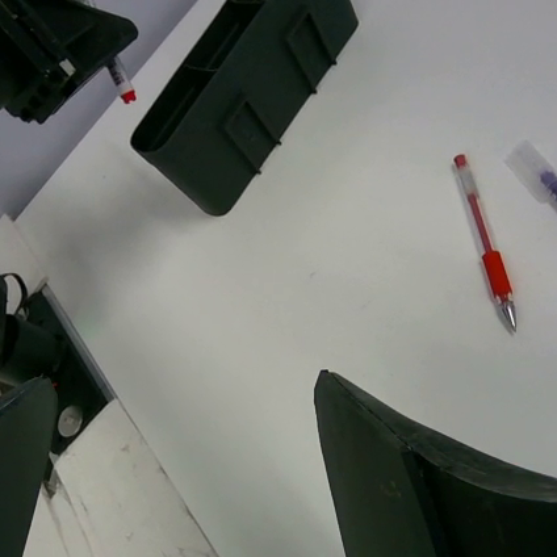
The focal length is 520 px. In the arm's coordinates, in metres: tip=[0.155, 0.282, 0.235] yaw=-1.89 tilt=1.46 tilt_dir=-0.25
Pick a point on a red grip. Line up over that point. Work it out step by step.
Red grip: at (493, 262)
Going straight down, the gripper lands at: (396, 515)
Gap right in the image ≈ 0.093 m
Gap up in the image ≈ 0.135 m
Image right, in the arm's axes = (cos(yaw), sin(yaw)) = (cos(-1.89), sin(-1.89)) = (-0.314, -0.949)
Image up, in the arm's axes = (-sin(yaw), cos(yaw)) = (0.949, -0.314)
Move = gap right · image right + gap up · image up = 0.093 · (-0.314, -0.949) + 0.135 · (0.949, -0.314) = (0.099, -0.131) m
Target = tip + move = (0.155, 0.282) + (0.099, -0.131) = (0.254, 0.151) m
Distance to move = √(0.099² + (-0.131)²) = 0.164 m
Lined up to begin with (within 0.02 m)? 0.164 ≥ 0.02, so no
